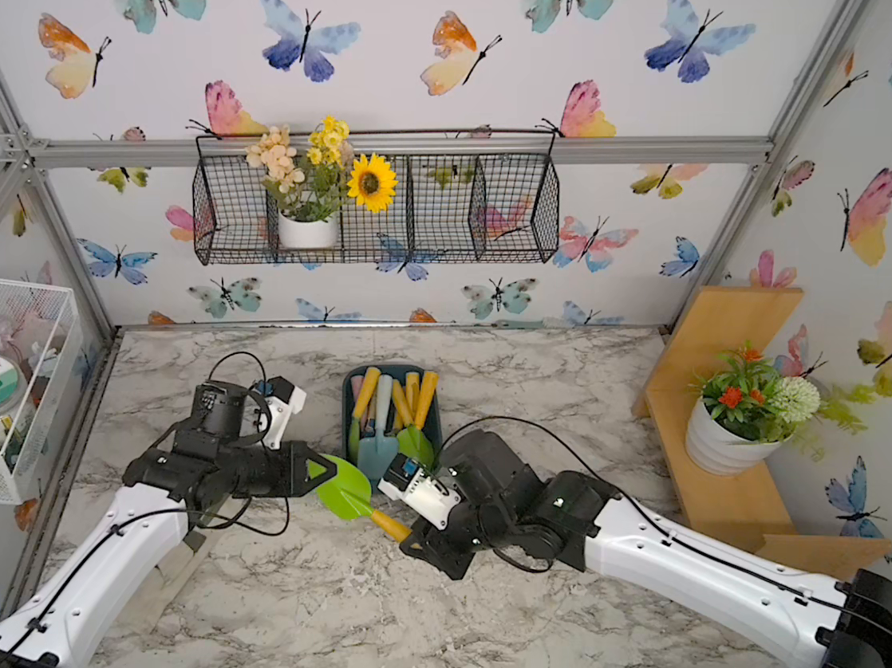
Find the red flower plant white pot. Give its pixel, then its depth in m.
(740, 416), 0.832 m
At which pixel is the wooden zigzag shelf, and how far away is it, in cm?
(691, 325), 92.1 cm
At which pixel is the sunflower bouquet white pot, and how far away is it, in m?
(312, 177), 0.879 m
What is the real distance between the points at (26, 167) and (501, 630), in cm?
100.9
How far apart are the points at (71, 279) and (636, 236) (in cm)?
104.5
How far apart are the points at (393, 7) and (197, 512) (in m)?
0.72
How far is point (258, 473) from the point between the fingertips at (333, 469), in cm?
13.4
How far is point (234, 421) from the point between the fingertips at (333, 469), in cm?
18.7
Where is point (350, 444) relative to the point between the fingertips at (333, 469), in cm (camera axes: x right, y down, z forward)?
1.8, -1.6, 19.0
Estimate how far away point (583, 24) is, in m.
0.83
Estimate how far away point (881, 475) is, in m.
0.80
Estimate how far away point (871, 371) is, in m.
0.79
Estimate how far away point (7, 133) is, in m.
0.91
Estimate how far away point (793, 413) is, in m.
0.81
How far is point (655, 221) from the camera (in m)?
1.06
